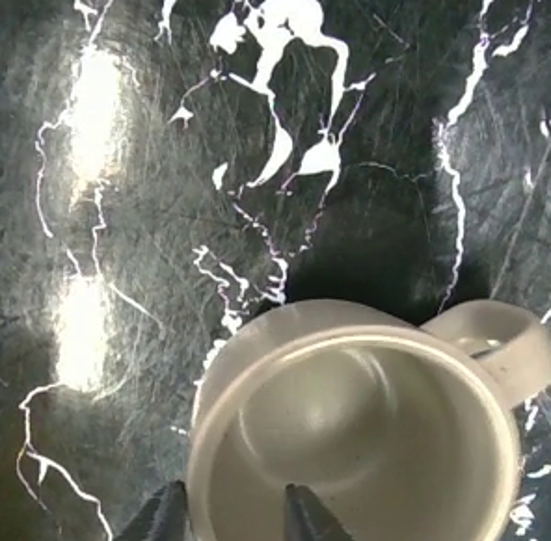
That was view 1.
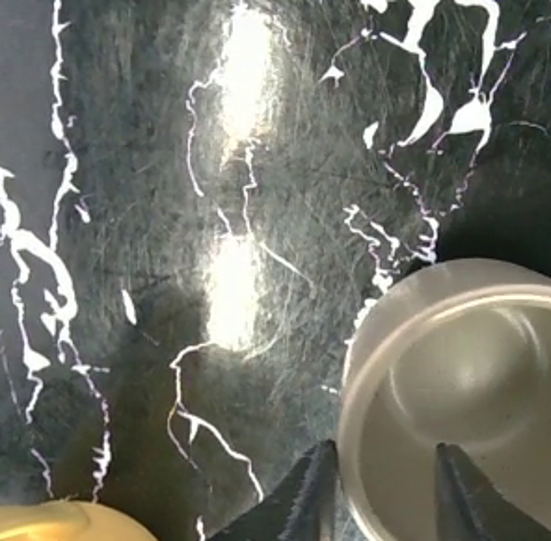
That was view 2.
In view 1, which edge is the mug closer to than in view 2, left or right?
left
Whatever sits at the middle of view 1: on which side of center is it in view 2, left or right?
right
